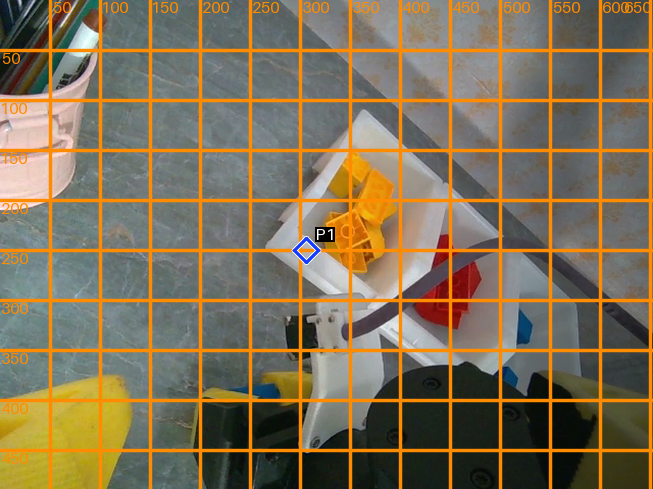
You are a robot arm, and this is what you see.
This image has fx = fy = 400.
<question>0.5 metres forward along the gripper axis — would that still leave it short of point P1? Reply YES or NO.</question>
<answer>NO</answer>
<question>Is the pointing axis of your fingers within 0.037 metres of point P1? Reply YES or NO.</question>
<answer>NO</answer>
